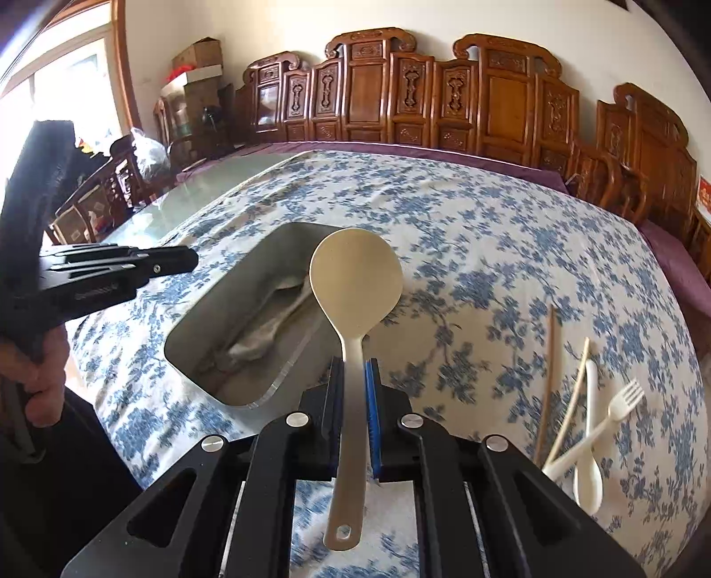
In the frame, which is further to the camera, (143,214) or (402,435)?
(143,214)

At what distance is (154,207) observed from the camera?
2.036 ft

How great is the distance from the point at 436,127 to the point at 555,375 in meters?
1.245

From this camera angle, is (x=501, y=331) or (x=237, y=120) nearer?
(x=501, y=331)

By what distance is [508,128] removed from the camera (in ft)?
2.929

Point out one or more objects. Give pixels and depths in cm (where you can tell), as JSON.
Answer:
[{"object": "cream rice paddle", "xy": [356, 276], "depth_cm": 15.3}, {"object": "white plastic spoon", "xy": [589, 485]}, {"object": "tray", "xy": [276, 387], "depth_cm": 16.0}, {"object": "white plastic fork", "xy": [622, 405]}]

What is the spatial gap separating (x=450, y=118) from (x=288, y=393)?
1.316 m

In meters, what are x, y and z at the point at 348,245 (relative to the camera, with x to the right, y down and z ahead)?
(-0.003, -0.032, 0.158)

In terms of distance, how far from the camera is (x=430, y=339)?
241 mm

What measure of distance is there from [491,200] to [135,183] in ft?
5.696

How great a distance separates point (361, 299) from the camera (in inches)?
5.89

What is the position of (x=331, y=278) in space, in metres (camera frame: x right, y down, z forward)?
(-0.012, -0.012, 0.150)

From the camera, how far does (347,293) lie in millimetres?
149

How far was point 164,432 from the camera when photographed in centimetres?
18.2

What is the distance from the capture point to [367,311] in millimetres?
148

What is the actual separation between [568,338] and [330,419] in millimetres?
269

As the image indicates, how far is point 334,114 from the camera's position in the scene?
1.248 m

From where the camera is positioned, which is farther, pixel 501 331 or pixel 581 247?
pixel 581 247
